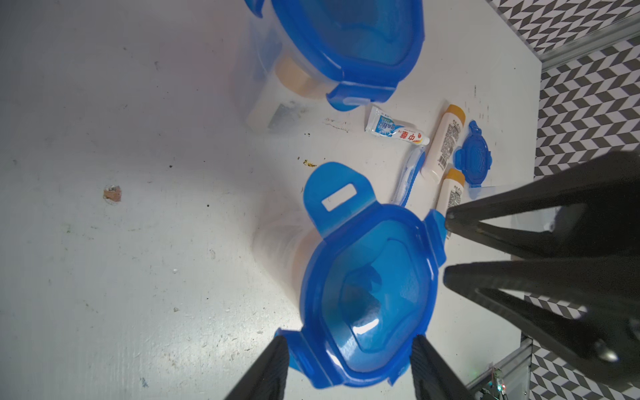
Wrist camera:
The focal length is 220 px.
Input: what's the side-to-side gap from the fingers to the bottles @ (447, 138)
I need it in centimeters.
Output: Right: 16.1 centimeters.
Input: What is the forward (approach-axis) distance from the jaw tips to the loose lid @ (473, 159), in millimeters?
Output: 344 millimeters.
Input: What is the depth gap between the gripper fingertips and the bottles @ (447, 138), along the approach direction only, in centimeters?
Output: 28.8 centimeters.
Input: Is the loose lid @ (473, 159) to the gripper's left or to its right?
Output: Right.
